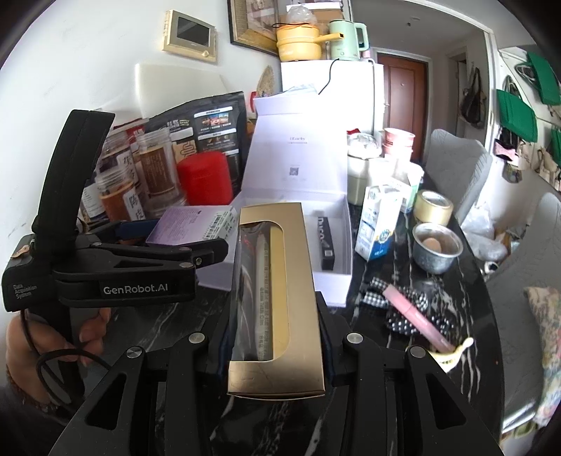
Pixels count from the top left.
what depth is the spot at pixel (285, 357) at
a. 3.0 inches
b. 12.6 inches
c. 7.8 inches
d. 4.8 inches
a.
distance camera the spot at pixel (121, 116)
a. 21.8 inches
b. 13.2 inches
b.
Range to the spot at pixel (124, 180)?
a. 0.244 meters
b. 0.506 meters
a.
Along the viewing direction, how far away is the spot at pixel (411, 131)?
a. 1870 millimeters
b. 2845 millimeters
b.
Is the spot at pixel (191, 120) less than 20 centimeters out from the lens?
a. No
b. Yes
a.
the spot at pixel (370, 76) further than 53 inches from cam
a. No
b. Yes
a.
